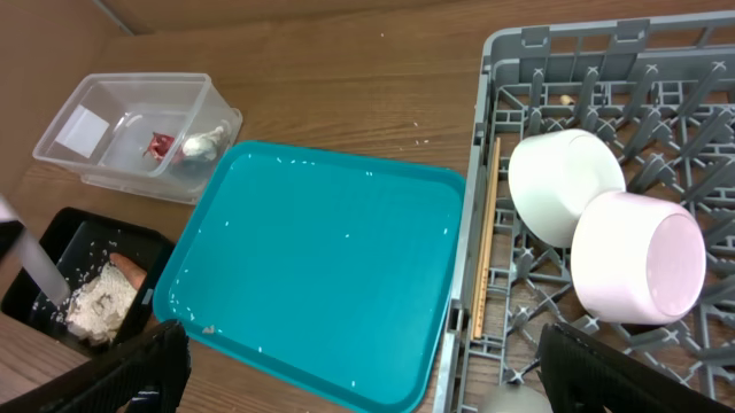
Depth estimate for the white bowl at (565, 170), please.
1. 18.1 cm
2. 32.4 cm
2
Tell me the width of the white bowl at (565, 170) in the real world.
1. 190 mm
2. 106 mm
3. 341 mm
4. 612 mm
2
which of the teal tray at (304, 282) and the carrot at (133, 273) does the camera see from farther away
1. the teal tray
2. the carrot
2
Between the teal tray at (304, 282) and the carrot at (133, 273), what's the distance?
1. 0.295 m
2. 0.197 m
1
